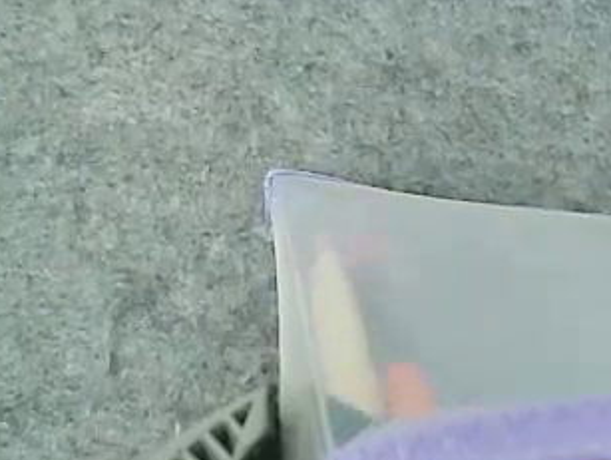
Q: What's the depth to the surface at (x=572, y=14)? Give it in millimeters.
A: 340 millimeters
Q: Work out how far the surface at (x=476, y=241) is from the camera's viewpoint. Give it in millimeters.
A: 282 millimeters
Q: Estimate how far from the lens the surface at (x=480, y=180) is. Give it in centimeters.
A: 30.9 centimeters
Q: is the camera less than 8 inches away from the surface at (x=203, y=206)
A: no
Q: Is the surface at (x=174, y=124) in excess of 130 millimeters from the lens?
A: yes
